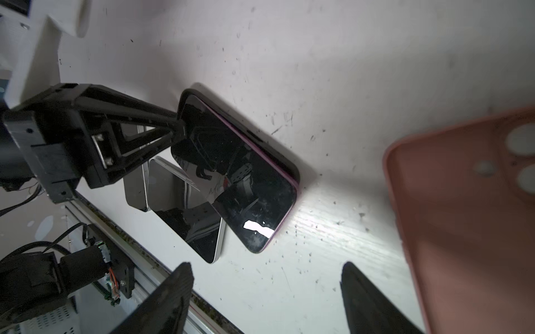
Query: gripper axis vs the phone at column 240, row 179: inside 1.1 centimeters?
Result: Nope.
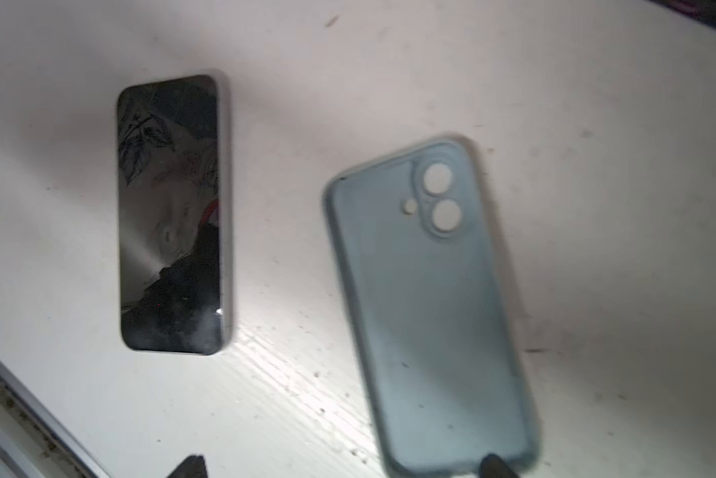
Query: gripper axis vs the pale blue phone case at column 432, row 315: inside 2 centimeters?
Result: Nope.
